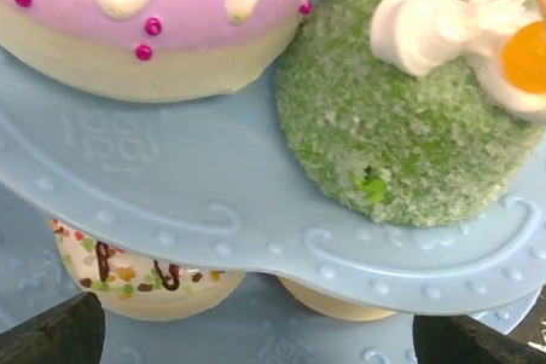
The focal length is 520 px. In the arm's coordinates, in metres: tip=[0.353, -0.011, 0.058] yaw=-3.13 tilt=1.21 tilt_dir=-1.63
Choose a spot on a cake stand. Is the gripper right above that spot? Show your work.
Cake stand: pixel (247, 227)
Going straight down, the gripper lands at: (257, 306)
Gap right in the picture: about -0.013 m
Gap up in the picture: about 0.000 m
Picture right, in the arm's axes = (cos(yaw), sin(yaw)) = (cos(-3.13), sin(-3.13)) = (-1.000, -0.012)
Picture up, in the arm's axes = (-sin(yaw), cos(yaw)) = (0.012, -1.000)
Move = gap right * picture right + gap up * picture up = -0.013 * (-1.000, -0.012) + 0.000 * (0.012, -1.000) = (0.013, 0.000) m
Goal = tip + move = (0.353, -0.011) + (0.013, 0.000) = (0.366, -0.011) m
Length of the move = sqrt(0.013^2 + 0.000^2) = 0.013 m
Lined up (within 0.02 m)? 0.013 < 0.02, so yes
